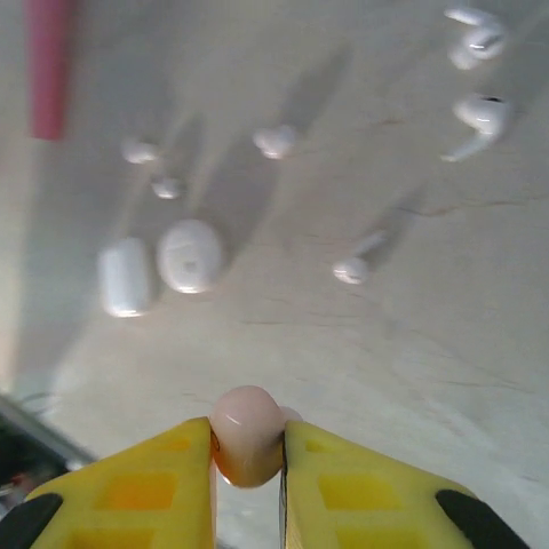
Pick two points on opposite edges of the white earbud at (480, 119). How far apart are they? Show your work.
Real span ≈ 2.5 cm
Edges: (472, 155), (486, 96)
Span in pixels = sqrt((486 - 472)^2 + (155 - 96)^2) = 61 px
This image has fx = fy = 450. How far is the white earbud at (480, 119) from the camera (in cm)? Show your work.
Distance = focal length * real span / span in pixels = 450 * 2.5 / 61 = 18.4 cm
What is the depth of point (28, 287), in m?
0.457
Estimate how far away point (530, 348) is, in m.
0.195
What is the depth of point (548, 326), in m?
0.191
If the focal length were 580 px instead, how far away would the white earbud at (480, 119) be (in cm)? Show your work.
Distance = focal length * real span / span in pixels = 580 * 2.5 / 61 = 23.8 cm
